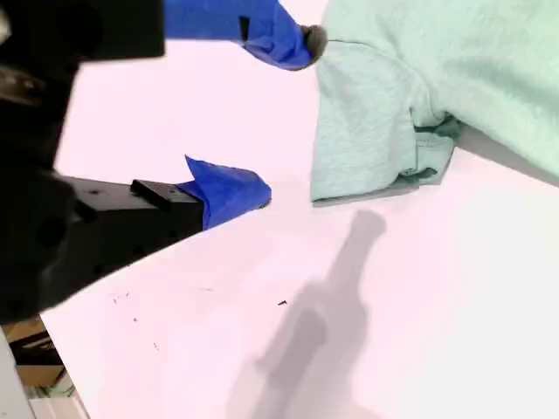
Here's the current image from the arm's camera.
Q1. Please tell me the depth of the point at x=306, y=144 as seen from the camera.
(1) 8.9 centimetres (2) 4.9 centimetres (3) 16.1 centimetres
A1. (3) 16.1 centimetres

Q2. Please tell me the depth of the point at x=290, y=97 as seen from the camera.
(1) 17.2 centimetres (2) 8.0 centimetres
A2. (1) 17.2 centimetres

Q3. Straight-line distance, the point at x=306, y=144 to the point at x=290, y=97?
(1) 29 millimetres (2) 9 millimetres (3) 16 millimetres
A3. (1) 29 millimetres

